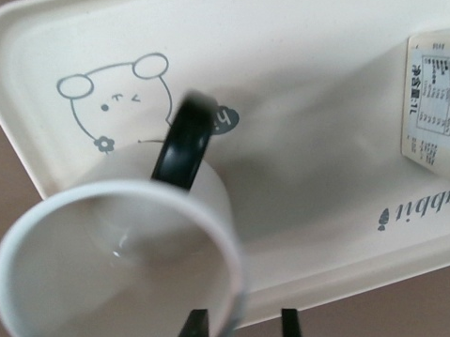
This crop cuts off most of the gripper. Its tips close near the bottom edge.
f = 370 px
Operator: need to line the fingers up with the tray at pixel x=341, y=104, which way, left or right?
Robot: right
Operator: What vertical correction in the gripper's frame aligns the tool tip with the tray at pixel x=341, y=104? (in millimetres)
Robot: up by 109 millimetres
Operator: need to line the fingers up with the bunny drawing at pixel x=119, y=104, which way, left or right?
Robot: left
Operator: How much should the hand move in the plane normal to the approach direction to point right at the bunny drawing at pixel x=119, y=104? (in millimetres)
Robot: left by 70 millimetres / up by 107 millimetres
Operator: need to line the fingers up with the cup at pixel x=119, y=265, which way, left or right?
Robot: left
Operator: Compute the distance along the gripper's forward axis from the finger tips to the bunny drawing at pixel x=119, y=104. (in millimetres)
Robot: ~41 millimetres
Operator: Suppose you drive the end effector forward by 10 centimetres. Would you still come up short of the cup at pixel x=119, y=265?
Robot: no
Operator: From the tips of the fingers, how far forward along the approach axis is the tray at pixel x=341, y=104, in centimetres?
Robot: ~6.0 centimetres
